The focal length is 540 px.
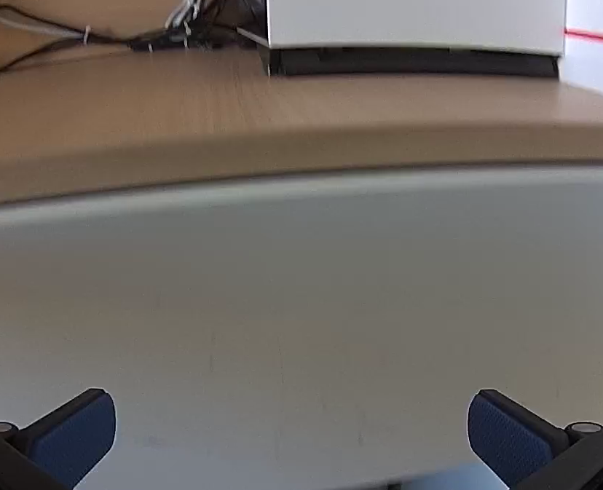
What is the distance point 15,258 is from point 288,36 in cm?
20.8

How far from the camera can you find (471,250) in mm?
220

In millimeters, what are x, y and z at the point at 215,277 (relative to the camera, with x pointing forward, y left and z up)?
(204, 32, -12)

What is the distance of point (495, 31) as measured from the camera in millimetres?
334

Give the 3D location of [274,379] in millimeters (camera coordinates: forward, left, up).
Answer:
(228, 11, -56)

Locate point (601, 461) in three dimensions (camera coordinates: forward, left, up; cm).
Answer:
(7.6, -5.0, -3.5)

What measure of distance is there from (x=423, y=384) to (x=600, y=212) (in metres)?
0.114

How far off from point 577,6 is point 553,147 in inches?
7.15

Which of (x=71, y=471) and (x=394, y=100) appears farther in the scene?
(x=394, y=100)

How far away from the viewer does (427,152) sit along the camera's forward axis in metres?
0.208

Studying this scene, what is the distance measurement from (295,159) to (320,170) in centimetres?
1.0

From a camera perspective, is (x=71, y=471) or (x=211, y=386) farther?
(x=211, y=386)

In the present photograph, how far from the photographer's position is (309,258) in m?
0.208

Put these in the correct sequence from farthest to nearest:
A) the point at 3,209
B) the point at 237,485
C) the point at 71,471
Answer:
the point at 237,485 > the point at 3,209 > the point at 71,471

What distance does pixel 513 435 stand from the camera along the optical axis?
10.2 centimetres

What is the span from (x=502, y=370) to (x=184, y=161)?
17.6 centimetres

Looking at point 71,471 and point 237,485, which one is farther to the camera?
point 237,485

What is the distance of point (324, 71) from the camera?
32.9cm

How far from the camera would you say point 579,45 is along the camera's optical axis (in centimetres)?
33.0

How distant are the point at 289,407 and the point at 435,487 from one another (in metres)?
0.531

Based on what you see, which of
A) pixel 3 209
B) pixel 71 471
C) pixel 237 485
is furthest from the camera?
pixel 237 485

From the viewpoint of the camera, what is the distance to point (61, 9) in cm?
64.4

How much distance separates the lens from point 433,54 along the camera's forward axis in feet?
1.102
